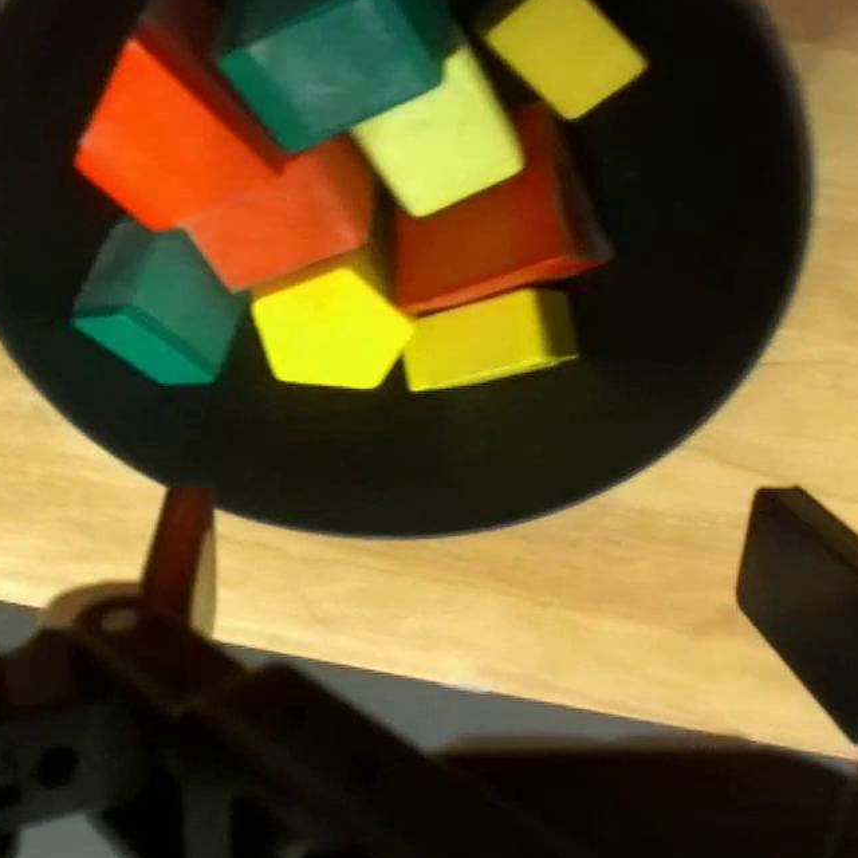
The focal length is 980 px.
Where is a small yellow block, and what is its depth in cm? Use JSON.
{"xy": [578, 52], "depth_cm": 20.3}
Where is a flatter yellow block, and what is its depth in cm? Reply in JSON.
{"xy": [492, 341], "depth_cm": 24.2}
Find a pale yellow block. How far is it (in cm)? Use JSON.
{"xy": [443, 145], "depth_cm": 21.3}
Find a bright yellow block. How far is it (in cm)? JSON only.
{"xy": [333, 335], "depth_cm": 24.2}
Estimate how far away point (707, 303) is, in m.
0.217
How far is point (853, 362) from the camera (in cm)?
28.7
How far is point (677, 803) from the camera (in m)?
0.088
